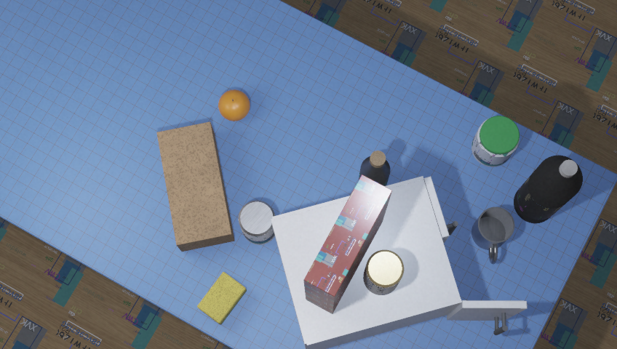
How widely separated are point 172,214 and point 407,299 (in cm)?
52.4

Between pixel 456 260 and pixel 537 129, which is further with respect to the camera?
pixel 537 129

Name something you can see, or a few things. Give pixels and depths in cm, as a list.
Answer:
- box (195, 187): 208.6 cm

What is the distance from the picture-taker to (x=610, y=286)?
2.765 meters

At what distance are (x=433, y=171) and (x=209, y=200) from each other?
480mm

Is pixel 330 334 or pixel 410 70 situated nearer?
pixel 330 334

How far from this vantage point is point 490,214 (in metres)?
2.128

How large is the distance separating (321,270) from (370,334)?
48.2 centimetres

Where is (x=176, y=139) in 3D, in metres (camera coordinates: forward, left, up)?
(2.109, 0.273, 0.072)

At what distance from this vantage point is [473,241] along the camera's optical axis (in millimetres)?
2138

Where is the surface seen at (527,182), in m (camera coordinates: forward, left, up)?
(2.012, -0.433, -0.017)

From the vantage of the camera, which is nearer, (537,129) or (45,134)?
(45,134)

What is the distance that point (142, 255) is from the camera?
213.8 centimetres

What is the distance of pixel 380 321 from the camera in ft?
6.103

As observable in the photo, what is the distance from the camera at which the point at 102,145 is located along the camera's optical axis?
2.195m

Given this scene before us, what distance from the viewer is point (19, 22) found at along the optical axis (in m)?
2.264

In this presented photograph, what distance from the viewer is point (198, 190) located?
2.084 metres

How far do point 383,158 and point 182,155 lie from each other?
43.2 centimetres
